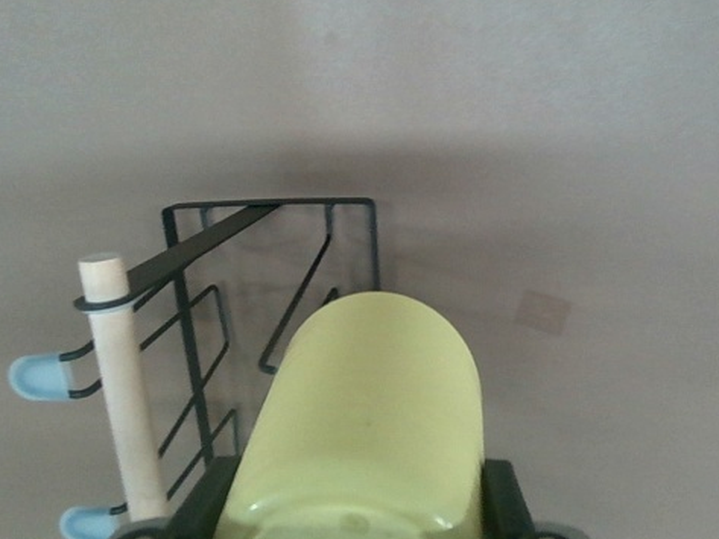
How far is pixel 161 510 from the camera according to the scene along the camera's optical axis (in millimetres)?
226

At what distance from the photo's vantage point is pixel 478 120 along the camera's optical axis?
0.33m

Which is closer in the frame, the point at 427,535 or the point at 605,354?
the point at 427,535

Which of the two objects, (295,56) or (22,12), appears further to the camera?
(22,12)

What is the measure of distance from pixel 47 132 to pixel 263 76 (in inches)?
5.68

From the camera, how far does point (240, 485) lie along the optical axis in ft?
0.41

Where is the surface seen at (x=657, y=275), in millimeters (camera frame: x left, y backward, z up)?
(-175, -331, -4)

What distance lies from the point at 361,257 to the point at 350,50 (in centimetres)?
11.9

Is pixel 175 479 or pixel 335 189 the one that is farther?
pixel 175 479

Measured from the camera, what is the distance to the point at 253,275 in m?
0.38

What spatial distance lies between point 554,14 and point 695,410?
0.25 meters

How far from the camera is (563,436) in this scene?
1.225 feet

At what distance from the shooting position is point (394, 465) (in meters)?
0.12

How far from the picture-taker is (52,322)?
1.375 ft

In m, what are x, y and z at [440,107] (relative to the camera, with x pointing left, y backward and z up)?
(-0.046, -0.328, 0.091)

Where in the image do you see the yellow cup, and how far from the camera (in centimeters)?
[364,454], 11.8 centimeters

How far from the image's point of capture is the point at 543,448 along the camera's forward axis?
379 mm

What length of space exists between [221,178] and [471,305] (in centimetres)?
17.2
